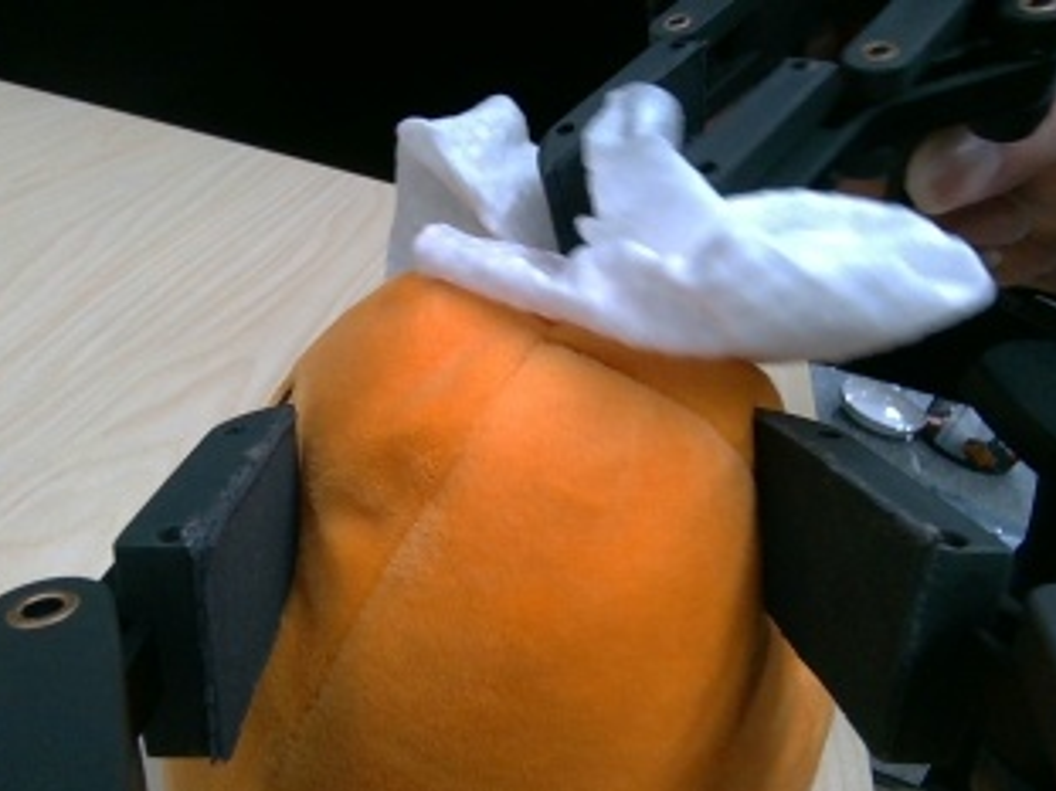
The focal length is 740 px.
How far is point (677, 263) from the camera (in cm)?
10.0
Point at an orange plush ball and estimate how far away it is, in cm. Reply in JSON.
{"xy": [534, 561], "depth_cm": 8.3}
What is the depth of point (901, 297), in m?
0.092
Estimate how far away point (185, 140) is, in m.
0.474
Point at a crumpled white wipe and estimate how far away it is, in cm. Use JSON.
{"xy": [704, 256], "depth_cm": 9.8}
